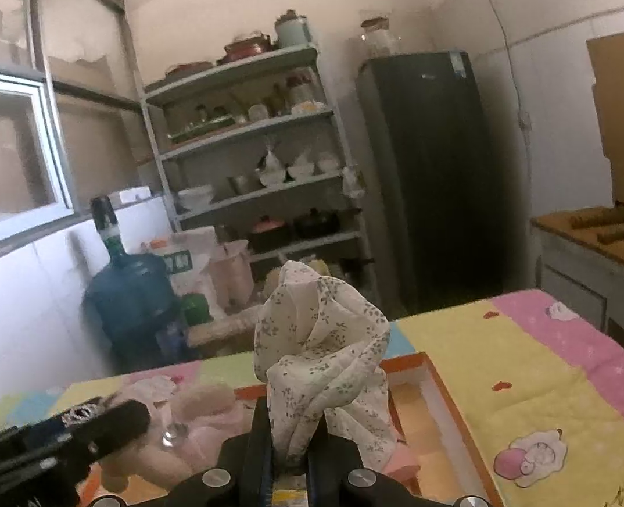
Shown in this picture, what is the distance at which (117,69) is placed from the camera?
5.768ft

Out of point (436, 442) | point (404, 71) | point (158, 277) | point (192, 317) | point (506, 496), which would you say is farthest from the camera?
point (404, 71)

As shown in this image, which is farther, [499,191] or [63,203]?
[499,191]

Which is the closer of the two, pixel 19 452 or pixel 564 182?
pixel 19 452

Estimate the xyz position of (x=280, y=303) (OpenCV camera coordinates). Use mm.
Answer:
(-11, 18, 130)

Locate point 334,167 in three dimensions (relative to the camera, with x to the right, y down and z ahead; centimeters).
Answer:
(12.5, -46.7, 189.8)

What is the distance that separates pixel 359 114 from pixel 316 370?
2.233m

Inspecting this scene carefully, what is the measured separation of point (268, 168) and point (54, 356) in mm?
1421

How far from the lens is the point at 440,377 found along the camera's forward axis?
10.21 inches

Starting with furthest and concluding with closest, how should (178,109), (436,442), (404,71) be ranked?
1. (178,109)
2. (404,71)
3. (436,442)

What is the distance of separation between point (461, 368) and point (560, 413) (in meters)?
0.114

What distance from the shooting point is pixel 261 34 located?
171.8cm

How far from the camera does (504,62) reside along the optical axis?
4.931 feet

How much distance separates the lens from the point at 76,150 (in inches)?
51.95

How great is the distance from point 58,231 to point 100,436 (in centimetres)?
101.0

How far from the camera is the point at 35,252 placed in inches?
29.34

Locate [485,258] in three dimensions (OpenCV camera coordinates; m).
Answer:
(0.963, -0.003, 1.837)

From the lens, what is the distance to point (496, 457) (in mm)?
198

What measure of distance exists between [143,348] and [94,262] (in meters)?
0.350

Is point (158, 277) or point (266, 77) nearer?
point (158, 277)

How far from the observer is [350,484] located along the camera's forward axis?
70 mm

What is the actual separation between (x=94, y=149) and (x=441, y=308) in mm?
2004

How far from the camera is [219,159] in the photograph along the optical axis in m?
2.107
